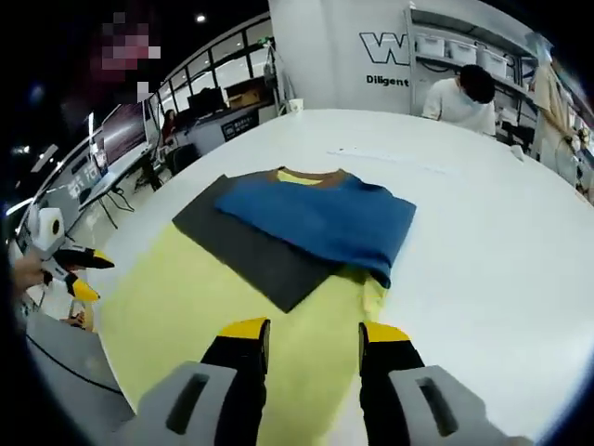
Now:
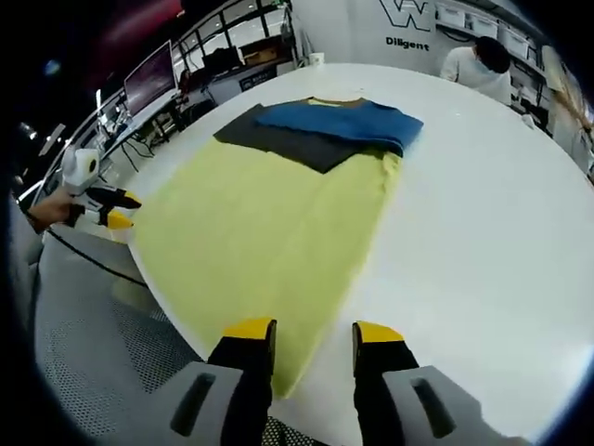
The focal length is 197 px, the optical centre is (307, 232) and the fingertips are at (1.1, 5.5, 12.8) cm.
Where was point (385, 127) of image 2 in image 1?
[368, 231]
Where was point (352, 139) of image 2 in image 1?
[324, 258]
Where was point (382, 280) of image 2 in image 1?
out of view
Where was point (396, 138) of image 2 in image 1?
[381, 254]
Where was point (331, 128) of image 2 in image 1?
[300, 233]
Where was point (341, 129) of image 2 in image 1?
[311, 236]
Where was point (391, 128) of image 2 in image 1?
[375, 231]
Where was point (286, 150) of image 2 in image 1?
[243, 267]
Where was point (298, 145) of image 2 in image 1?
[258, 258]
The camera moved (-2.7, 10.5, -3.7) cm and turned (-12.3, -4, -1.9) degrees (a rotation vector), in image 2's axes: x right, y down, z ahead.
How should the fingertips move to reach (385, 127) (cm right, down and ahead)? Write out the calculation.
Same point in image 1: (368, 231)
Lens distortion: too large to triangulate
Depth by eye ~ 25.1 cm
Right of the camera ~ 11.8 cm
Down from the camera ~ -15.8 cm
From the fingertips = (right, down, depth) - fingertips = (11.8, -15.8, 25.1) - (1.1, 5.5, 12.8) = (10.7, -21.3, 12.3) cm
Would the fingertips close on that exact spot? no
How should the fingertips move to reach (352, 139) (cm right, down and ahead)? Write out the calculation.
Same point in image 1: (324, 258)
Lens distortion: too large to triangulate
Depth by eye ~ 23.3 cm
Right of the camera ~ 5.9 cm
Down from the camera ~ -12.1 cm
From the fingertips = (right, down, depth) - fingertips = (5.9, -12.1, 23.3) - (1.1, 5.5, 12.8) = (4.8, -17.6, 10.5) cm
Would the fingertips close on that exact spot? no
